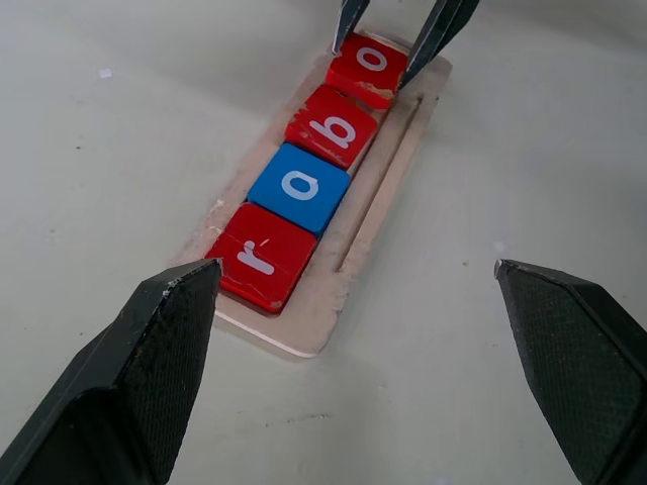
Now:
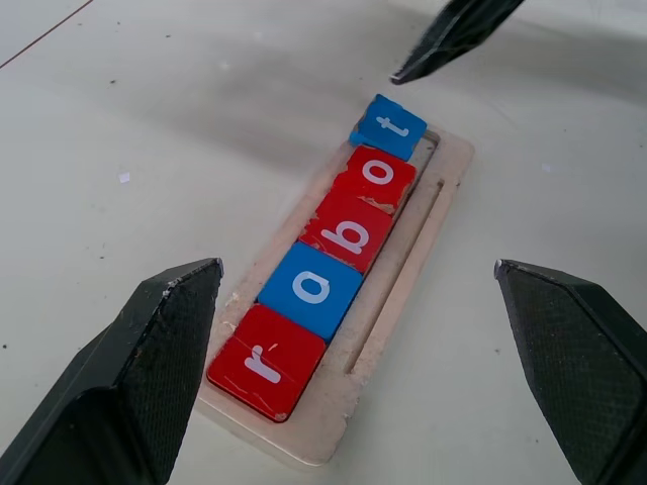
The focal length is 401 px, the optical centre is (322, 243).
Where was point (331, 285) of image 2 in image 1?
[319, 183]
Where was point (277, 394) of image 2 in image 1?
[271, 286]
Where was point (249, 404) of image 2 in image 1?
[242, 296]
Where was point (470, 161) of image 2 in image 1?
[449, 79]
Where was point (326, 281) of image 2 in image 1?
[314, 180]
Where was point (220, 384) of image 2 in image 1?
hidden
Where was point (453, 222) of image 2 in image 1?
[433, 136]
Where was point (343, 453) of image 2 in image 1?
[335, 342]
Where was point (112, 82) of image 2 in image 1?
out of view
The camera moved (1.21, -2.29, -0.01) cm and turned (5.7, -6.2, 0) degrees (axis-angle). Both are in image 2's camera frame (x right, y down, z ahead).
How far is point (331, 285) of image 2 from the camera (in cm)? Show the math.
In image 1: (319, 183)
Lens distortion: small
With the camera's turn undone = (319, 183) rotated by (-5.7, 6.2, 0) degrees = (362, 223)
Disparity in y = 223 - 285 = -62 px
Pixels from centre = 223 - 243 = -20 px
Depth = (focal length * move down - pixels from centre * move ahead) / disparity = (401 * (-2.29) - (-20) * (-0.01)) / (-62) = (-918.29 - 0.2) / (-62) = -918.49 / (-62) = 14.8 cm
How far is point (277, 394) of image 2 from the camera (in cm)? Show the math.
In image 1: (271, 286)
Lens distortion: small
With the camera's turn undone = (271, 286) rotated by (-5.7, 6.2, 0) degrees = (314, 326)
Disparity in y = 326 - 394 = -68 px
Pixels from centre = 326 - 243 = 83 px
Depth = (focal length * move down - pixels from centre * move ahead) / disparity = (401 * (-2.29) - 83 * (-0.01)) / (-68) = (-918.29 - (-0.83)) / (-68) = -917.46 / (-68) = 13.5 cm
